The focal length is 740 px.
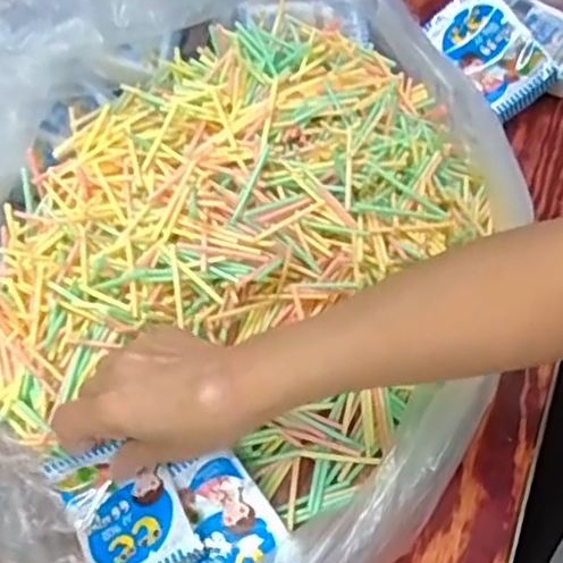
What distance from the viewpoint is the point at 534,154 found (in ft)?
2.006

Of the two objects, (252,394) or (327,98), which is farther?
(327,98)

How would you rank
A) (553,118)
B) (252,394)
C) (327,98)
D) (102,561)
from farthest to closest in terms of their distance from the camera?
(553,118) > (327,98) > (102,561) > (252,394)

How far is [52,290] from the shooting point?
0.518 meters

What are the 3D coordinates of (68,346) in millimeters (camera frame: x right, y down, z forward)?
(-139, 45, 508)

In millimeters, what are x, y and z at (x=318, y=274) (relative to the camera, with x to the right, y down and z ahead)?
(28, -4, 532)

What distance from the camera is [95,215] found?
1.845 ft

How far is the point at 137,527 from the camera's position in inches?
17.65

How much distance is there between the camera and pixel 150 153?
22.89 inches

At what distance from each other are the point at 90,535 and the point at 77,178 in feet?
0.853

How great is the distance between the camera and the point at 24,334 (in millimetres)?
528

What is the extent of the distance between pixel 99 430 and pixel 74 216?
189 mm

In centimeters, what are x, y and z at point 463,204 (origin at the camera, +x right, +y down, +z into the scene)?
(13.3, -5.5, 53.3)

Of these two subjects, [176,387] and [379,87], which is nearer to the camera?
[176,387]

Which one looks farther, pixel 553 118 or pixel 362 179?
pixel 553 118

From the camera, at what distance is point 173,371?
420 mm

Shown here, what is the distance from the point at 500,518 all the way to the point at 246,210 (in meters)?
0.273

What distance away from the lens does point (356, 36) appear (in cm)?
63.0

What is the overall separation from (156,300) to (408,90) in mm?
264

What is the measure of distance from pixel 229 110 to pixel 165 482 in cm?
27.9

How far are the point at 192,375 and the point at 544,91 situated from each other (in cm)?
39.0

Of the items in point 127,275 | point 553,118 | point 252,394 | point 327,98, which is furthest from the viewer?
point 553,118

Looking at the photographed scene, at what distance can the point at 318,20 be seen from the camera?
0.638m
